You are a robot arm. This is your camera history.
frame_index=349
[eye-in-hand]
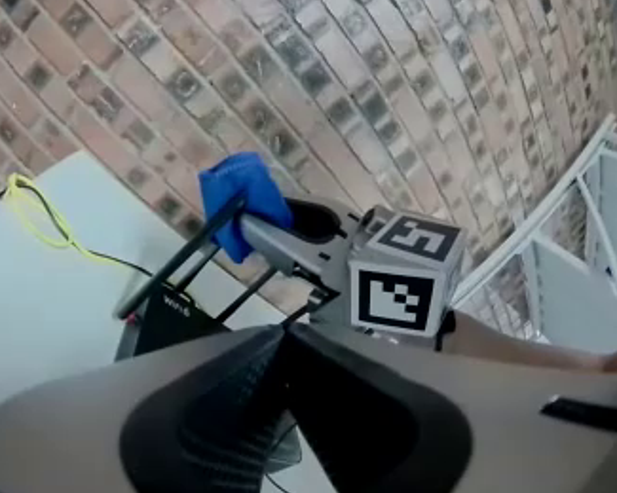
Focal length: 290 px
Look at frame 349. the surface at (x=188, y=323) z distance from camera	34.7 centimeters
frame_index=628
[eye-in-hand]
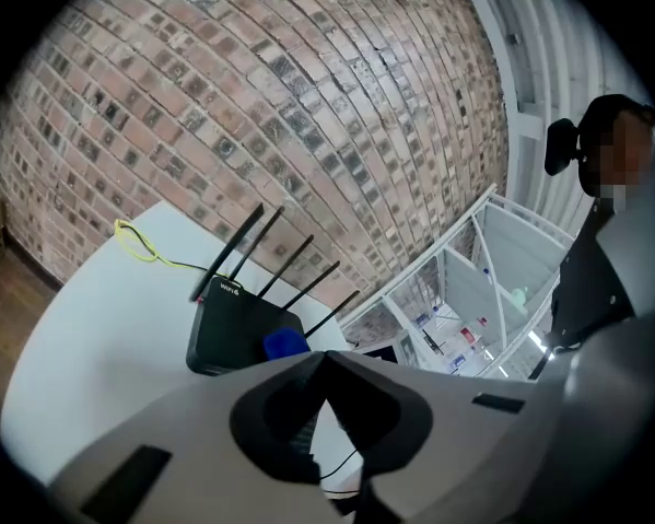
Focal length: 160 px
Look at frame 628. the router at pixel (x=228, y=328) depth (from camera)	22.8 centimeters
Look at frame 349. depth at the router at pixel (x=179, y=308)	34.8 centimeters
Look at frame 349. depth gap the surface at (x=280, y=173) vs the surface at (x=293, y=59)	11.1 centimeters
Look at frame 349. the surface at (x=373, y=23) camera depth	41.7 centimeters
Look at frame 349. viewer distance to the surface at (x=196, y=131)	44.5 centimeters
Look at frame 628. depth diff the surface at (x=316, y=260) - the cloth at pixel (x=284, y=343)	36.5 centimeters
